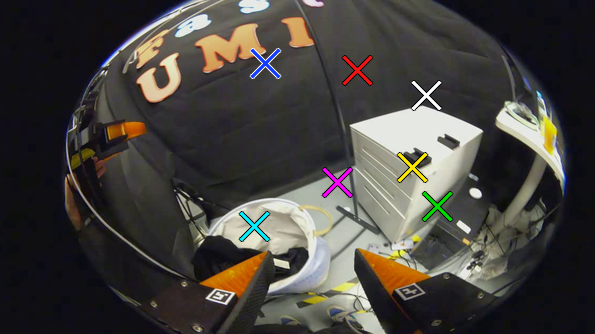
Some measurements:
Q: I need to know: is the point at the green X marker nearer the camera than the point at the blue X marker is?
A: yes
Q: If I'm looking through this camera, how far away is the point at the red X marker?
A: ~0.956 m
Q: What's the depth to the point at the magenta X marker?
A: ~1.320 m
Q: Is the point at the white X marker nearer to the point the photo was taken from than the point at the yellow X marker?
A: no
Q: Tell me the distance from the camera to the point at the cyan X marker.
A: ~0.771 m
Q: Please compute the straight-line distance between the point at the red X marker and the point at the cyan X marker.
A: ~1.286 m
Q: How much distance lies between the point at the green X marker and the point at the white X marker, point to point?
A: ~1.212 m
